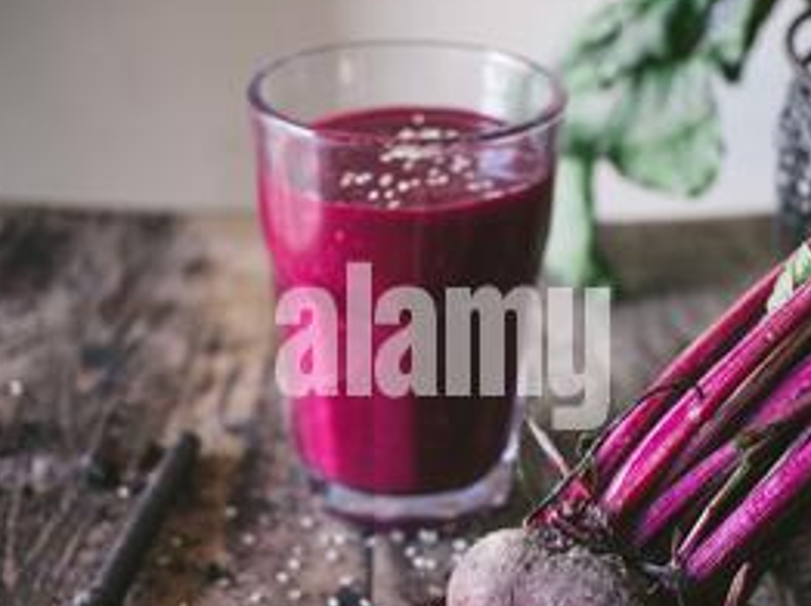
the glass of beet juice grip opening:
7.0 centimetres
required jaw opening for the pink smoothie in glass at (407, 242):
6.6 centimetres
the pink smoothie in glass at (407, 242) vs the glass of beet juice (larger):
the glass of beet juice
